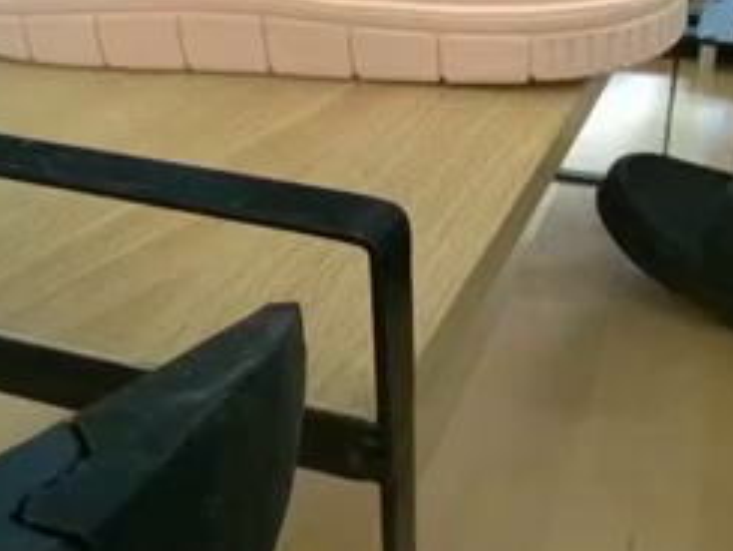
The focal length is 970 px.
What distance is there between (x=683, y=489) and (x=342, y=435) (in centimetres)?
21.5

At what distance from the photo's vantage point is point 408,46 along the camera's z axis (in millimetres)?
266

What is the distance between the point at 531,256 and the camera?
0.47m

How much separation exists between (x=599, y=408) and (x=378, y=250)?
0.26 m

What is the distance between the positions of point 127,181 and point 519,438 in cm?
24.2

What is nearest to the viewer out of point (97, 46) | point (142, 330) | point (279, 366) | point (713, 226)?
point (279, 366)

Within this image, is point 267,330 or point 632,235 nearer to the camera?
point 267,330

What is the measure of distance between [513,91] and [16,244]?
0.14 m

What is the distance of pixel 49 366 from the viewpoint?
169 mm

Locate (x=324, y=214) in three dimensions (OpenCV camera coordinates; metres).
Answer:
(-0.005, -0.009, 0.134)

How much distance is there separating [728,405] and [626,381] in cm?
4.0

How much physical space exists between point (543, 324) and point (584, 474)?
0.312ft

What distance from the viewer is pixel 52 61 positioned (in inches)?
11.78

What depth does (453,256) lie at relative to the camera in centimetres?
18.9

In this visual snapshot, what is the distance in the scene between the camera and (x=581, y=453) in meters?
0.35

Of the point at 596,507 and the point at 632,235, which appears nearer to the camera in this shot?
the point at 596,507

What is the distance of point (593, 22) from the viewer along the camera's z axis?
10.22 inches

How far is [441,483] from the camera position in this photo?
0.34m

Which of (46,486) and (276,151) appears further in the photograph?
(276,151)

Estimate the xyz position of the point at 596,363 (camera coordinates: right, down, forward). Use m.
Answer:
(0.095, 0.036, 0.395)

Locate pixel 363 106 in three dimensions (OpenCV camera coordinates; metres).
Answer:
(0.000, -0.046, 0.260)

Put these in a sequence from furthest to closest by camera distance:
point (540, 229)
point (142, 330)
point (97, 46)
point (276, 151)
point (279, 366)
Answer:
point (540, 229) > point (97, 46) > point (276, 151) > point (142, 330) > point (279, 366)

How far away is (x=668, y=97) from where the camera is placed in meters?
0.65
